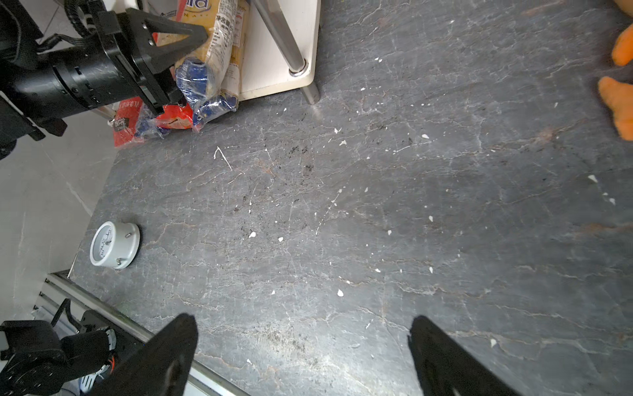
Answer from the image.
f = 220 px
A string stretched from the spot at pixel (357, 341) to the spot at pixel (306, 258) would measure 4.4 inches.
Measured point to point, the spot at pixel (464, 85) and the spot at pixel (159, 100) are 15.7 inches apart.
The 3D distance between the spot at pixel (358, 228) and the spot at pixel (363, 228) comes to 0.2 inches.
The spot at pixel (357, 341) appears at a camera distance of 10.5 inches.
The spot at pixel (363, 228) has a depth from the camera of 11.8 inches.
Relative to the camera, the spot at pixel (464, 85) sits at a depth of 11.7 inches.
